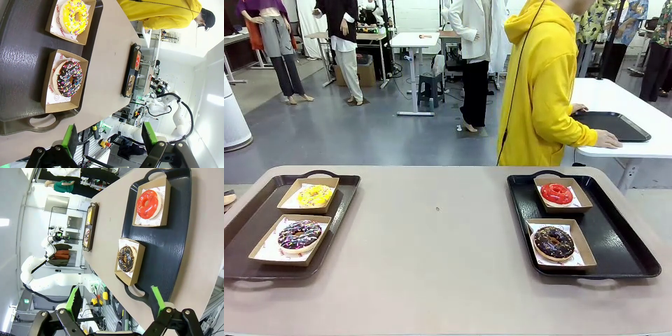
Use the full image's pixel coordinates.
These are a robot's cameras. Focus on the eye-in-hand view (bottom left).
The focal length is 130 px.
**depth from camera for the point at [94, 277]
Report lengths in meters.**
1.141 meters

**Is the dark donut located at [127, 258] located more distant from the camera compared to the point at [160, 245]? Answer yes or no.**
yes

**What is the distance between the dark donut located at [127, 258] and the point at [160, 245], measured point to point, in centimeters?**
13.4 centimeters

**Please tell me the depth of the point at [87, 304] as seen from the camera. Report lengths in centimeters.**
108.4 centimeters

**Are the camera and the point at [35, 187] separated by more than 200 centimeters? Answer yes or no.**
yes

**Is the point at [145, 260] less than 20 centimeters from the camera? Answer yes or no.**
no

